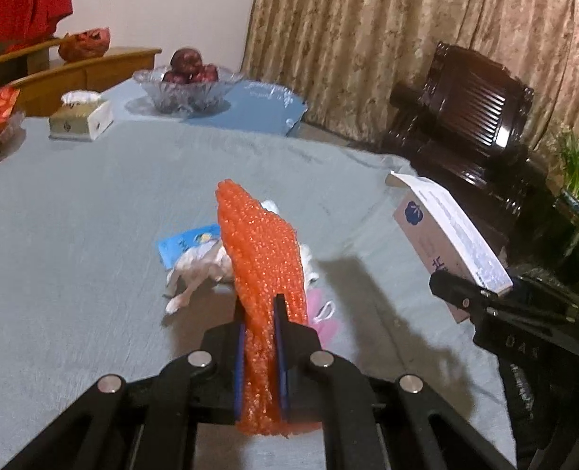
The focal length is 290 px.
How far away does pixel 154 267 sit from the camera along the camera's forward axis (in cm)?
26.2

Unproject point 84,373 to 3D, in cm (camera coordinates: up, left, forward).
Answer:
(-10.8, 15.4, 16.5)

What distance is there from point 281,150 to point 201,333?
343 mm

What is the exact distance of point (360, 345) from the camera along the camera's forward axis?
243 millimetres

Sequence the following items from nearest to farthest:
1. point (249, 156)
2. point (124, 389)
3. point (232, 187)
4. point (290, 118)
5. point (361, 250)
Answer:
point (124, 389) < point (232, 187) < point (361, 250) < point (249, 156) < point (290, 118)

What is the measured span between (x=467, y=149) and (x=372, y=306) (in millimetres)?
1684

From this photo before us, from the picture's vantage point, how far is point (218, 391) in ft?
0.224

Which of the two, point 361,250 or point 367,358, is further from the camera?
point 361,250

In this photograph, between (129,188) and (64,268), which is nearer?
(64,268)

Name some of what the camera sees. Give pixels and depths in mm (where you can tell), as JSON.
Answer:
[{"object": "tissue box", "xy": [83, 117], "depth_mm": 401}, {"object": "orange foam net", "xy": [262, 263]}, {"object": "glass fruit bowl", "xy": [187, 86]}]

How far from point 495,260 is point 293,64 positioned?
234.3 cm

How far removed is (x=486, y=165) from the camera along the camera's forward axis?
144.8 centimetres

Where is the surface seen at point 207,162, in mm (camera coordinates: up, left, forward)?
(113, 125, 428)

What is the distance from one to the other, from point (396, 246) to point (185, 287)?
26.3 cm

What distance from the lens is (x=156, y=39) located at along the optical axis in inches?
56.20

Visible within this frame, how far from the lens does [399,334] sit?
0.850 ft

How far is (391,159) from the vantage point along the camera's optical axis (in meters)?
0.513

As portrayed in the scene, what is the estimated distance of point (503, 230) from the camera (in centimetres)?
109.6
